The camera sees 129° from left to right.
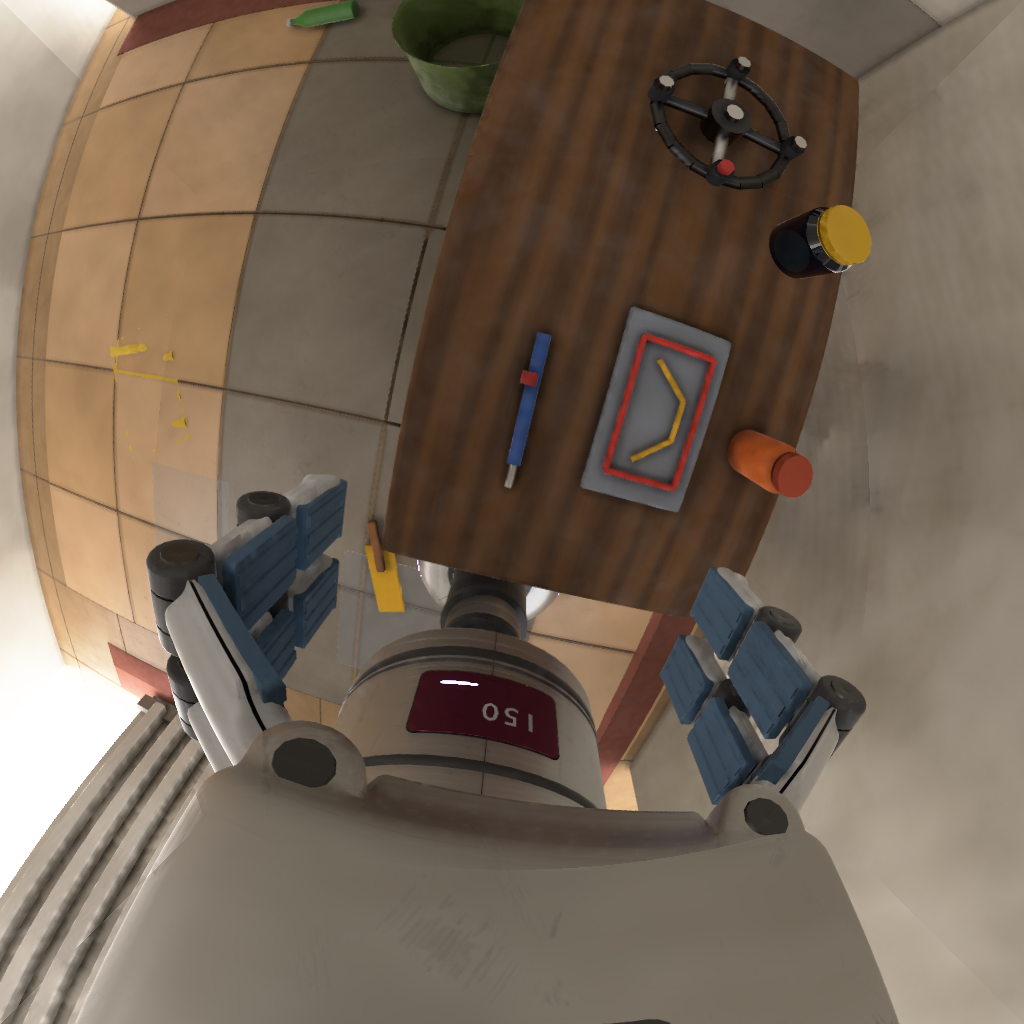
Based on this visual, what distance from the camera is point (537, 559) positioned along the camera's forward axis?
0.57 meters

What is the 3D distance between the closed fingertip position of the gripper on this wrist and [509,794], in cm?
26.4

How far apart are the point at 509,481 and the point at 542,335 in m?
0.17

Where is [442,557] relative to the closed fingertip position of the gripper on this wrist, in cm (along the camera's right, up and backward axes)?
(-9.1, -3.3, -42.8)

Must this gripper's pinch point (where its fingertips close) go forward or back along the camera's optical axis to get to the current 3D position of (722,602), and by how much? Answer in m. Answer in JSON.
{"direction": "back", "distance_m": 0.018}

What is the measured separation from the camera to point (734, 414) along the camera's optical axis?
19.77 inches

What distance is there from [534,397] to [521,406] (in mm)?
18

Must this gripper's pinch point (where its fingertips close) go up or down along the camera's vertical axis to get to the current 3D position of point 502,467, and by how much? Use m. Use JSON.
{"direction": "up", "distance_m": 0.078}

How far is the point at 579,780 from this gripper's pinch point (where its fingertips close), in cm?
33.0

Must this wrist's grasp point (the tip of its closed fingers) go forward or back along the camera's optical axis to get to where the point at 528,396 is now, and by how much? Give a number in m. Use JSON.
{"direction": "forward", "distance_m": 0.343}

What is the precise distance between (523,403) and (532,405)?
0.01m

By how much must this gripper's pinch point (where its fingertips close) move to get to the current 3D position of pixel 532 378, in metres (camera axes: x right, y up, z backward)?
(0.020, 0.169, -0.329)

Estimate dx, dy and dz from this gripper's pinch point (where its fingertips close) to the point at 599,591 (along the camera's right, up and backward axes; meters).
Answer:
(0.113, -0.079, -0.439)

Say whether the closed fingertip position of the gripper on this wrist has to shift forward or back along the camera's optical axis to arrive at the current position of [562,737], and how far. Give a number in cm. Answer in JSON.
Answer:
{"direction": "forward", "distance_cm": 26.8}

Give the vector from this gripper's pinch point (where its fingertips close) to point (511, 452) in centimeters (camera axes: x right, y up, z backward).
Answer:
(-0.3, 9.3, -36.6)

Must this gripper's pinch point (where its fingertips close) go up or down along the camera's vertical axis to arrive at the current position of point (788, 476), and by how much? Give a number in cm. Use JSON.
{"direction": "up", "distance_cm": 6.1}

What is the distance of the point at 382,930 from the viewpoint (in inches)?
1.05

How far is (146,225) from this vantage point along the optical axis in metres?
1.05

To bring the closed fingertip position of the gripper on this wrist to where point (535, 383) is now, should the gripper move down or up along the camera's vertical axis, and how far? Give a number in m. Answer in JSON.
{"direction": "up", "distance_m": 0.165}

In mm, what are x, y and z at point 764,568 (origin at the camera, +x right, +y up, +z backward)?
(803, -180, -1289)
